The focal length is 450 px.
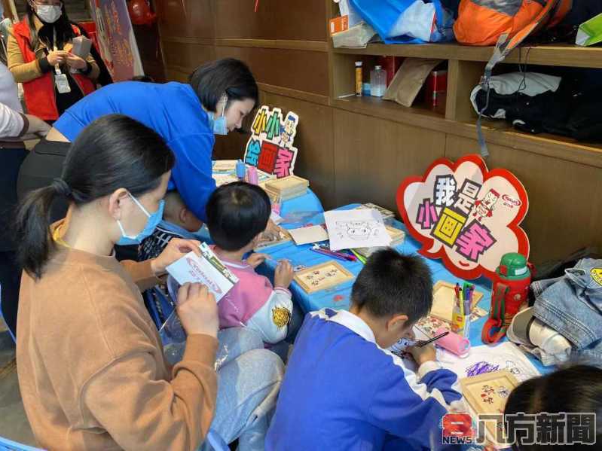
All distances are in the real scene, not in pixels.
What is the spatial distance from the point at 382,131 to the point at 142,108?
108cm

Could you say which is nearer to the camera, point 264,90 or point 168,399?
point 168,399

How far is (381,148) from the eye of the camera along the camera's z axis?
7.13ft

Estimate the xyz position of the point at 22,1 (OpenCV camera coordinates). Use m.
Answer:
(-3.51, -2.83, 5.66)

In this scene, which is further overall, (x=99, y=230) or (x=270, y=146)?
(x=270, y=146)

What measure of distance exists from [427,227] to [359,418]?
1.02 metres

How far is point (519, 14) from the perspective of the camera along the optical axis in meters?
1.40

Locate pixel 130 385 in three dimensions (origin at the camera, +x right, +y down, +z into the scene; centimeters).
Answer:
(-31, 29, 82)

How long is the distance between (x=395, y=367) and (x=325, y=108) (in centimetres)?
172

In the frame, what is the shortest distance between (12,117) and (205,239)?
0.97 metres

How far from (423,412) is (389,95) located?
156 cm

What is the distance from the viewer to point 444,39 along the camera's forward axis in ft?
5.82

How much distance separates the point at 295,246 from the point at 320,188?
833 mm

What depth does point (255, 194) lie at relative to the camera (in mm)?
1681

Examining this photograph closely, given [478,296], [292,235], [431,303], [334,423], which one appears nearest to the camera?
[334,423]

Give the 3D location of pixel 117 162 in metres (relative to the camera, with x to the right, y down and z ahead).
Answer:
(-0.39, -0.13, 0.95)

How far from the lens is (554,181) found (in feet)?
4.88

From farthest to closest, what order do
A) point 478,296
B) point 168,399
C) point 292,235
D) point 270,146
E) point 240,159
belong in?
point 240,159, point 270,146, point 292,235, point 478,296, point 168,399

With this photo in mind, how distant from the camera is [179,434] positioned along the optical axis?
2.90ft

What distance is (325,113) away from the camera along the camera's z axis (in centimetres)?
249

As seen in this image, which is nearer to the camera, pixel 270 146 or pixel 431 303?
pixel 431 303

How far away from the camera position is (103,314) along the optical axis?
2.78 ft

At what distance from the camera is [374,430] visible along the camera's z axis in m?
1.10
